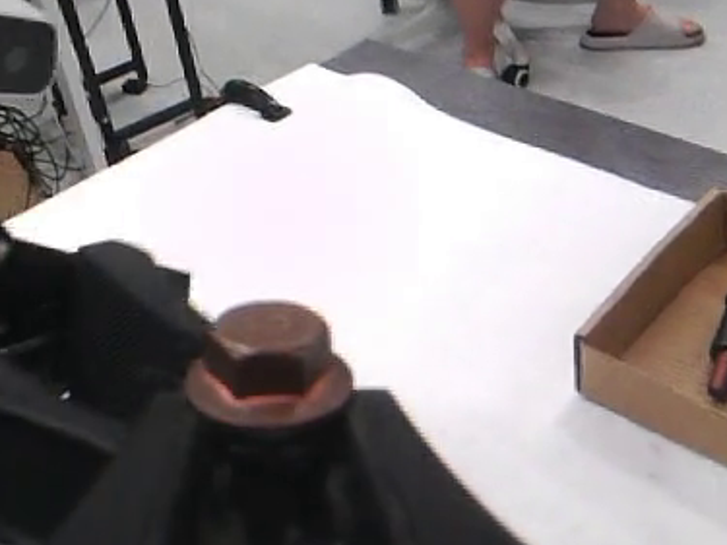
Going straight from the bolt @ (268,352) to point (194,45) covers two hundred seventy-four centimetres.
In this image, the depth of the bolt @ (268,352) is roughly eleven centimetres.
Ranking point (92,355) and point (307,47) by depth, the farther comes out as point (307,47).
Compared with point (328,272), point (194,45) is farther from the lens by two hundred ten centimetres.
